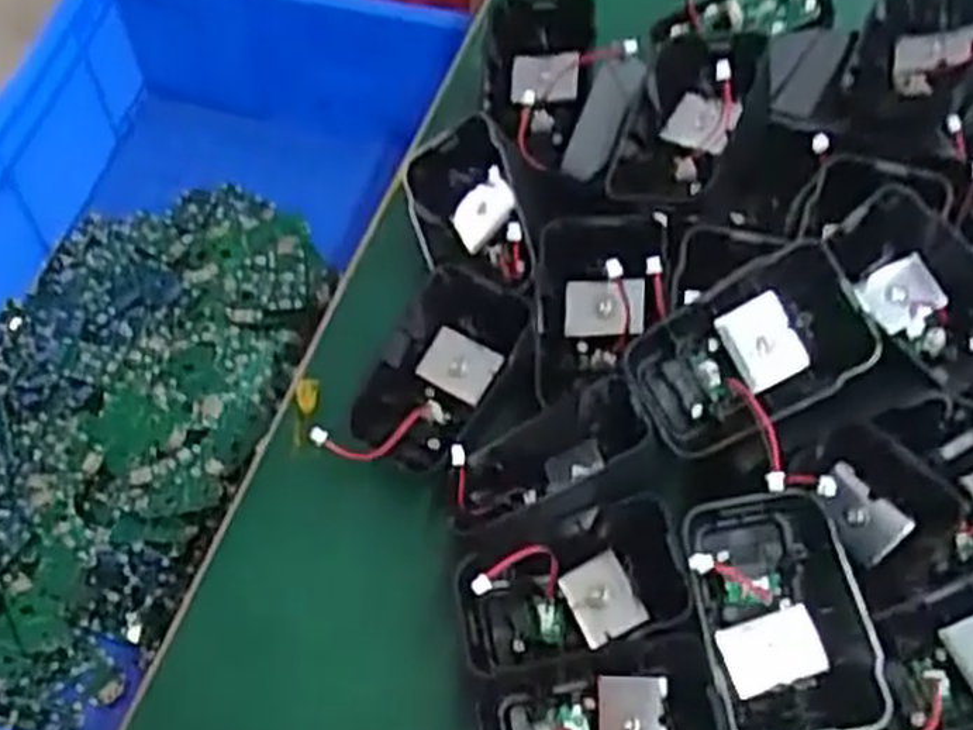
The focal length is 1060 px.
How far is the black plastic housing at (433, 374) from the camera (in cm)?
36.0
